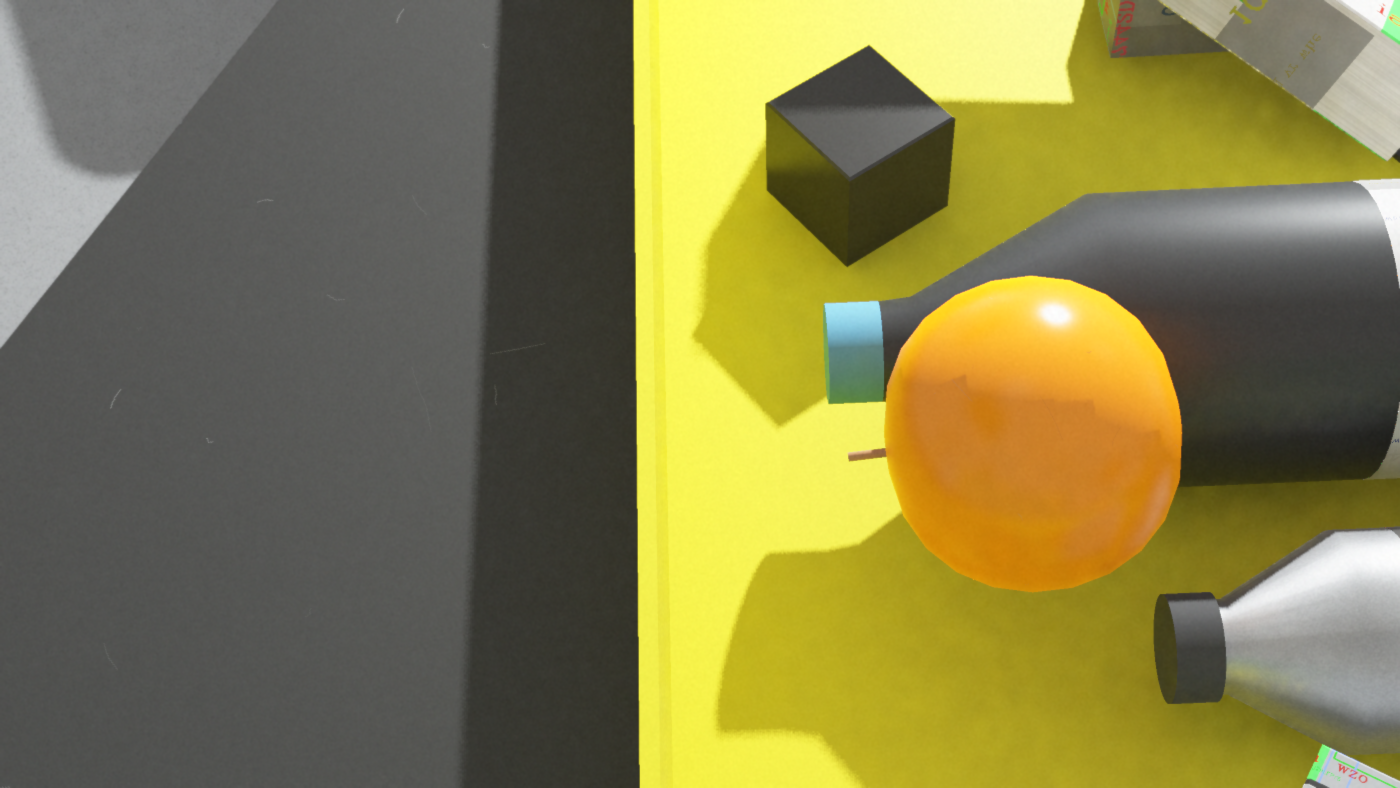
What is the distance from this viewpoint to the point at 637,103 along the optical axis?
621 millimetres

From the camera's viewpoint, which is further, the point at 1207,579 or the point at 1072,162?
the point at 1072,162

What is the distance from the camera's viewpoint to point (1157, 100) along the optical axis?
712 millimetres

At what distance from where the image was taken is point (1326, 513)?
0.607 meters

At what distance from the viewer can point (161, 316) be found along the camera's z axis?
67.6 cm

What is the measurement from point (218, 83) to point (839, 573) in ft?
1.016

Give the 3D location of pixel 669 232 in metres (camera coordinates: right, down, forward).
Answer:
(-0.010, -0.055, 0.685)

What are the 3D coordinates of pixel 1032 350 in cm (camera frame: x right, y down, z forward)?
(8.1, -1.1, 48.9)

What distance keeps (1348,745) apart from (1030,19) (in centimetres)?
31.4

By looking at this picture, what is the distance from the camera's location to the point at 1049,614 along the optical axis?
59.1 centimetres

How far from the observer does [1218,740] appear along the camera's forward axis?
22.23 inches

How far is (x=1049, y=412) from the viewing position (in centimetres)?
48.3

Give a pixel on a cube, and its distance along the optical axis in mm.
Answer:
(858, 154), 643 mm

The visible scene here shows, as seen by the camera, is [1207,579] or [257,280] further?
[257,280]

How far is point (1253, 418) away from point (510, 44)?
32.4 centimetres

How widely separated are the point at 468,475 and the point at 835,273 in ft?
0.463

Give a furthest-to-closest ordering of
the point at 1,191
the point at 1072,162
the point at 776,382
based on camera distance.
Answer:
the point at 1,191 > the point at 1072,162 > the point at 776,382

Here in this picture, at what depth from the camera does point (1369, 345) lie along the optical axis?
1.803ft
